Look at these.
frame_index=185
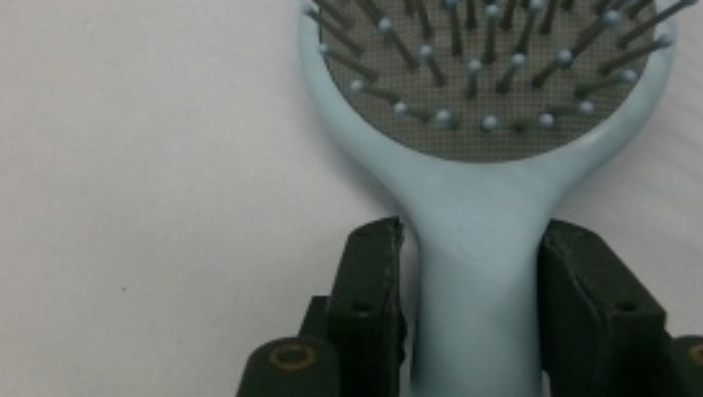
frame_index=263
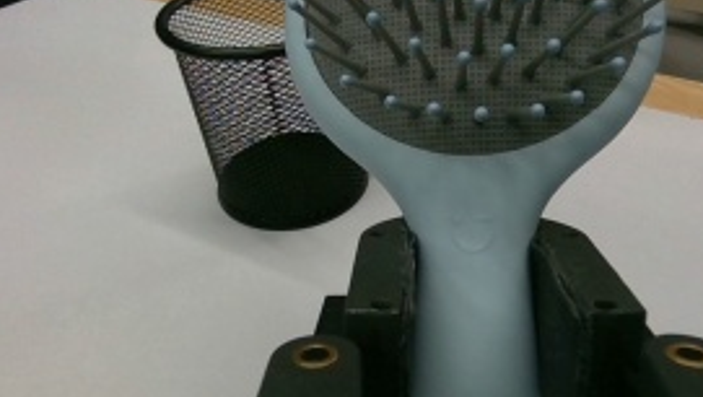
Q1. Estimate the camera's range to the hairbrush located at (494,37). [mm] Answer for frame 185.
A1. 88 millimeters

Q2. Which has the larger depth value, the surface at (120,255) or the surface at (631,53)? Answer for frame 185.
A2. the surface at (120,255)

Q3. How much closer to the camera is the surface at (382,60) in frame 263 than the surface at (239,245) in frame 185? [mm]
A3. 22 millimeters

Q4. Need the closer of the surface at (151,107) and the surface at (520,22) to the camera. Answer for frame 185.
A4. the surface at (520,22)

